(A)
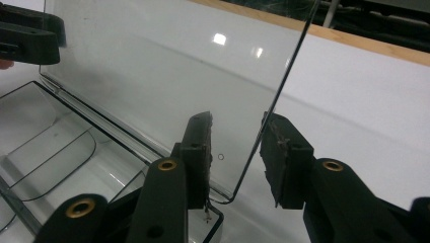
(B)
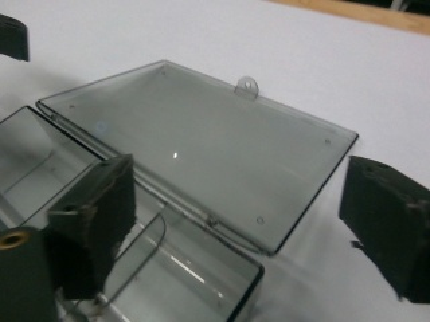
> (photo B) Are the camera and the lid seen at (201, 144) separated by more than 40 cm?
no
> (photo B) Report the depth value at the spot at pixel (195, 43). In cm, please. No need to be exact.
30 cm
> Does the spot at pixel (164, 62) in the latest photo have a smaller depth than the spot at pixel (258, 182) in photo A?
no
